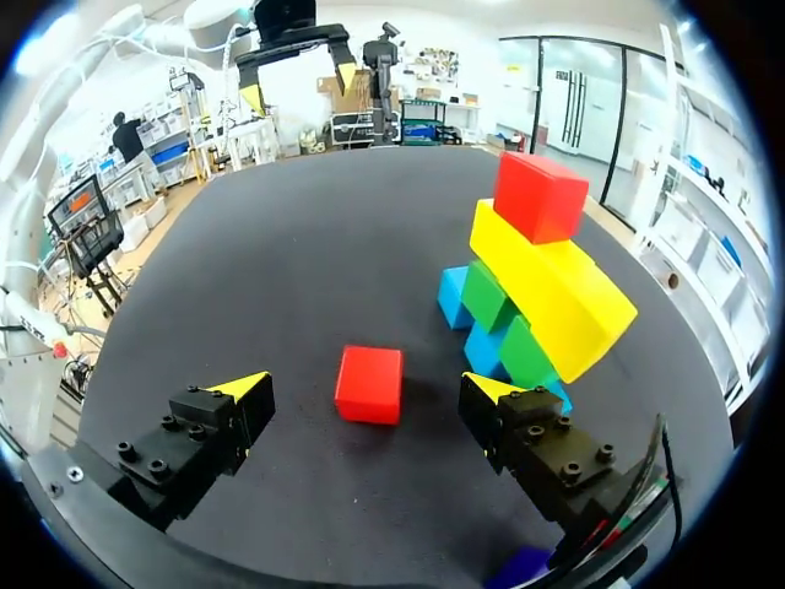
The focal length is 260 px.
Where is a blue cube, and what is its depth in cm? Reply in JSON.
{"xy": [454, 276], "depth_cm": 16.1}
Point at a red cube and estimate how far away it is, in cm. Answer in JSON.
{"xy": [541, 195], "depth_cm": 7.4}
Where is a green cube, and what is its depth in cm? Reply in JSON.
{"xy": [524, 361], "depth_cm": 9.7}
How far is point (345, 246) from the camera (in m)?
0.244
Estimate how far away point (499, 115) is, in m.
3.680
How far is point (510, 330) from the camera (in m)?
0.105
